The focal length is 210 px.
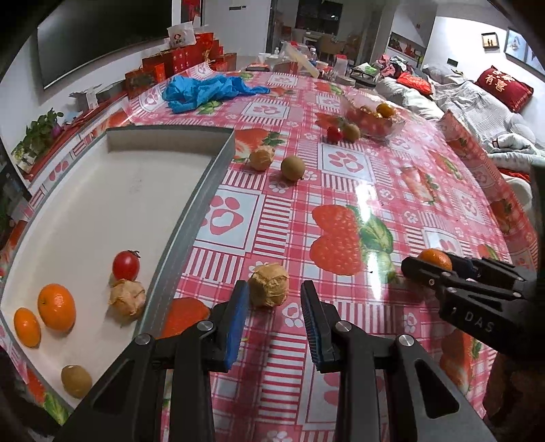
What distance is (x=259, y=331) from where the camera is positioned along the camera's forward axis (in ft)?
0.43

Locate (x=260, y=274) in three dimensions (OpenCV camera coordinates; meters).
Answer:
(-0.009, 0.026, 0.130)

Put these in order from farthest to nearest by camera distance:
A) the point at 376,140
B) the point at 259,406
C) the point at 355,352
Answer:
the point at 376,140
the point at 259,406
the point at 355,352

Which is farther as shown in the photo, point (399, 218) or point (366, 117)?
point (366, 117)

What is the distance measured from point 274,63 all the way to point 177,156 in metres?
0.74

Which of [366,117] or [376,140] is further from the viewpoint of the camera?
[376,140]

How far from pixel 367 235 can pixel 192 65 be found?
2.40m

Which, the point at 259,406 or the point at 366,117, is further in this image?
the point at 366,117

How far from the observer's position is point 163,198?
0.600 ft

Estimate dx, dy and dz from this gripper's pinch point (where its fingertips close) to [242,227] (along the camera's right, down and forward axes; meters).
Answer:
(-0.027, -0.039, 0.046)

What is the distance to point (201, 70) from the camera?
0.44m

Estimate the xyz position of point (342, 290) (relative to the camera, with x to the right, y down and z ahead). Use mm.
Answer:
(52, 44, 152)

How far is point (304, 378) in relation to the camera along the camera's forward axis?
0.371 feet

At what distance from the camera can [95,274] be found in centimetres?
12.9

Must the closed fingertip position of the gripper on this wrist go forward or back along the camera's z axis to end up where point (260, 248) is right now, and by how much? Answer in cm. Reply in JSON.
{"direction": "forward", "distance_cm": 3.6}

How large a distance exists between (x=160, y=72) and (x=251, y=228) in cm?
182.5

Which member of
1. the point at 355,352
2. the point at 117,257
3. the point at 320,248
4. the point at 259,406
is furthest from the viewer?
the point at 320,248

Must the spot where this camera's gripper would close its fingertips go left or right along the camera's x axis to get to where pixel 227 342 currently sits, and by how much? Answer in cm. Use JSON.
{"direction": "left", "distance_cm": 1.7}

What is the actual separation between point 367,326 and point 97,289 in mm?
217

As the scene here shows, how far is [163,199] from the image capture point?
182 millimetres

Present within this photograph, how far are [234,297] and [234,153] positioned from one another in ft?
0.60

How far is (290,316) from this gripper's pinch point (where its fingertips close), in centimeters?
2.7

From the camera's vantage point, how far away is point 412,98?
1197 millimetres

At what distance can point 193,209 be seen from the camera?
0.14 m

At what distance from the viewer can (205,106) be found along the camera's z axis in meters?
0.32

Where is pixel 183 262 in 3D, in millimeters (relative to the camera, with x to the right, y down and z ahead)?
(-67, 22, 143)

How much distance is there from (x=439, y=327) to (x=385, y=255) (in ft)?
0.30
